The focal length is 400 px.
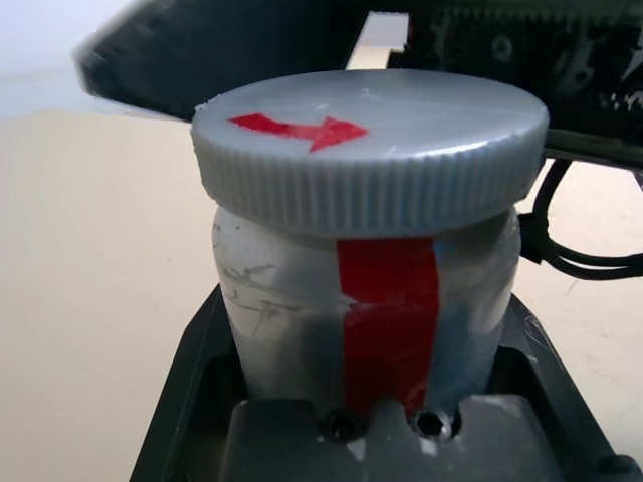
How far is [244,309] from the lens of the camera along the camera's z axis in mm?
68

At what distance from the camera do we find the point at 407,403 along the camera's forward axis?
67mm

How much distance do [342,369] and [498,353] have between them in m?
0.035

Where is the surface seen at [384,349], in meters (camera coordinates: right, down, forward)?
(0.010, 0.017, 0.061)

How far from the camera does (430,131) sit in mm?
55

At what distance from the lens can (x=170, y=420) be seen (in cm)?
6.7

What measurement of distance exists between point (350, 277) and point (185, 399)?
0.125 ft

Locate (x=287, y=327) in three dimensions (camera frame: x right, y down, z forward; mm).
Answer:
(-5, 14, 64)

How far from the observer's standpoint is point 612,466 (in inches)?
2.24

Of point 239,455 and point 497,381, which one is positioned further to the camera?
point 497,381

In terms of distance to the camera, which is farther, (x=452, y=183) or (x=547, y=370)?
(x=547, y=370)

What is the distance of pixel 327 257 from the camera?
5.7 cm

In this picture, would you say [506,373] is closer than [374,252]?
No

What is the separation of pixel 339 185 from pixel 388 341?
0.086 feet

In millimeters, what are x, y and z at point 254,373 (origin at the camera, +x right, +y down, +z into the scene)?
(-13, 24, 74)

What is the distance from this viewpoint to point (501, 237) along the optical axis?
0.207 ft

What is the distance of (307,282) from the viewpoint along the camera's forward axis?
0.194 feet

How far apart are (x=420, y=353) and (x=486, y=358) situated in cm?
1.8

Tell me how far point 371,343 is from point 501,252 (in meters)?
0.026

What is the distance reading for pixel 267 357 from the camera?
69 mm
